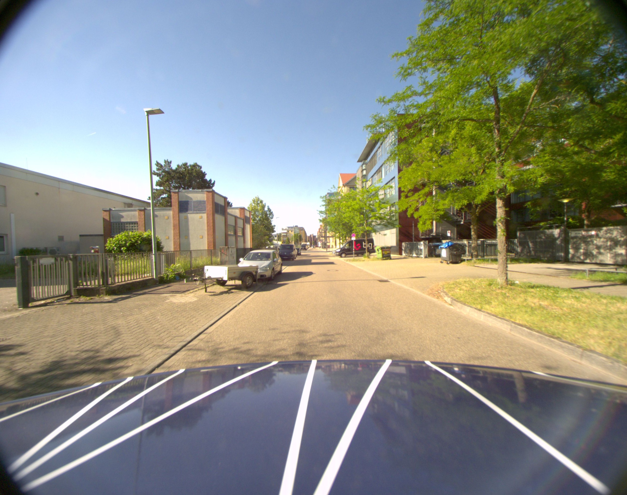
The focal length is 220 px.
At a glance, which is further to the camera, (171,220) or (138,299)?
(171,220)

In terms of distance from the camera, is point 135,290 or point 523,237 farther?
point 523,237

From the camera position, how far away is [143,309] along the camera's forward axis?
594cm

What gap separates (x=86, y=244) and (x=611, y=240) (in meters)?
38.2

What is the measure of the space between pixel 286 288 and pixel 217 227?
1261cm

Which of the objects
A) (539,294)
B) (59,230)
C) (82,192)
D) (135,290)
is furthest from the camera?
(82,192)

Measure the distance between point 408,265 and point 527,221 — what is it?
104ft

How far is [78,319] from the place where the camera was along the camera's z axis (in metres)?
5.11

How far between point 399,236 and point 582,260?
14.8 meters

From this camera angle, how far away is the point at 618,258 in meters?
11.7

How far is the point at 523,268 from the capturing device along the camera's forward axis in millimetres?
12600

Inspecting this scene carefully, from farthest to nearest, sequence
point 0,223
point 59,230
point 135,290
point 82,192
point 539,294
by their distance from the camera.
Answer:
point 82,192 → point 59,230 → point 0,223 → point 135,290 → point 539,294

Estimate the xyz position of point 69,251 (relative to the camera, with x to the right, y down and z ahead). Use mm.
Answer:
(-23378, 170, 21016)

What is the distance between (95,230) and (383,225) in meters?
30.8

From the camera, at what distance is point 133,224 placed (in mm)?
17799

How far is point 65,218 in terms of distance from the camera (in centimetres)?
2071

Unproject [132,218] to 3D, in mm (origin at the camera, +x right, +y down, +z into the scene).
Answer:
(-14642, -2525, 17705)

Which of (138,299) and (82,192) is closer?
(138,299)

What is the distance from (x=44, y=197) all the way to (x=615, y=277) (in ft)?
121

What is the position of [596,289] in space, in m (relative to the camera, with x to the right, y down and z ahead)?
(9.12, 1.27, 7.12)

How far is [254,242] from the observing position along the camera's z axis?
33952mm

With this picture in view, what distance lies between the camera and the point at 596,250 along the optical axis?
1263 centimetres

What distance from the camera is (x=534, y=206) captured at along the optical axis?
18.6m
